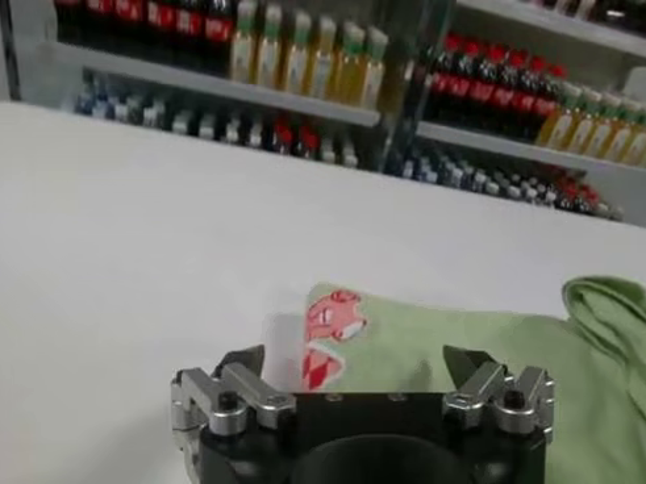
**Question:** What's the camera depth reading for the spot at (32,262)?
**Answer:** Approx. 0.30 m.

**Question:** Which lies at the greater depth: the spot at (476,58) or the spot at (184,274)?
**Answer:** The spot at (476,58).

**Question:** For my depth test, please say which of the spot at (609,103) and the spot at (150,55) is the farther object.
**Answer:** The spot at (609,103).

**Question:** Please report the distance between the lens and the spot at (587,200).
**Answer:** Approx. 1.47 m.

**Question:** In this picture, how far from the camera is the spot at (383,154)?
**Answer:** Approx. 1.23 m.

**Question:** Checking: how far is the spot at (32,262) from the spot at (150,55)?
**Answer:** Approx. 1.02 m.

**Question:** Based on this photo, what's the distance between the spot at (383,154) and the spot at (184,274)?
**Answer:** Approx. 0.98 m.

